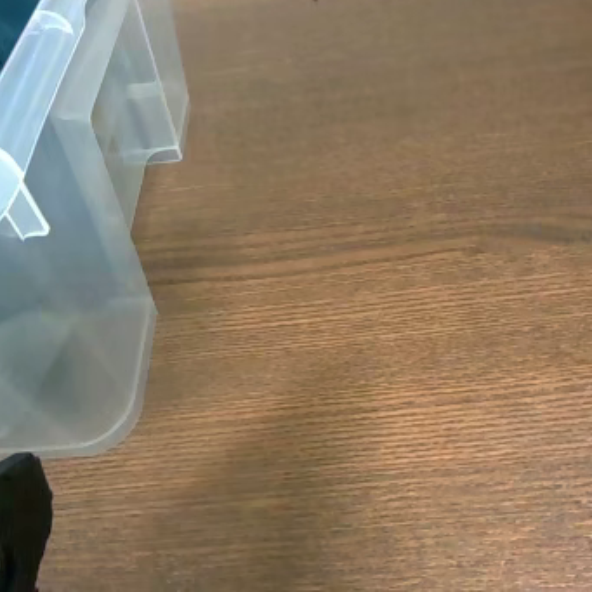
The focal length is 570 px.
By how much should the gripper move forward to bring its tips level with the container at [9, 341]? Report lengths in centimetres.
approximately 7.0 cm
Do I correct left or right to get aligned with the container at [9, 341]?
left
